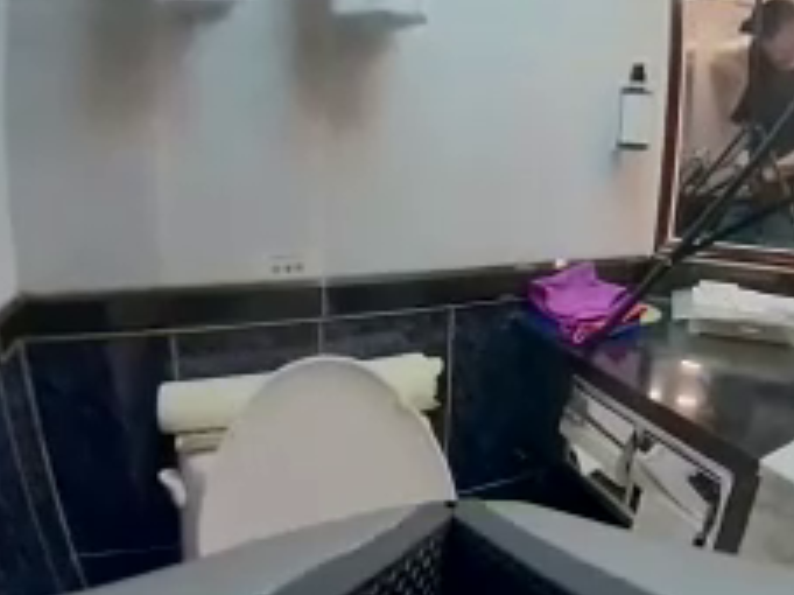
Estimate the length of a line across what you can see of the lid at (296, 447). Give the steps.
Physical size ~ 27.4 cm
Opposite edges: (214, 466), (422, 419)
Apparent size = sqrt((422 - 214)**2 + (466 - 419)**2) = 213 px
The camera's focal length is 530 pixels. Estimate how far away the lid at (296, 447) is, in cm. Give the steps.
Distance from the camera = focal length * physical size / apparent size = 530 * 27.4 / 213 = 68.2 cm
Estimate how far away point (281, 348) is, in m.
0.81
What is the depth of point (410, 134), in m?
0.83
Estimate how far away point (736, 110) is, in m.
1.12
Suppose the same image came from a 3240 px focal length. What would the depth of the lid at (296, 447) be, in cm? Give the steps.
Distance from the camera = focal length * physical size / apparent size = 3240 * 27.4 / 213 = 416.8 cm
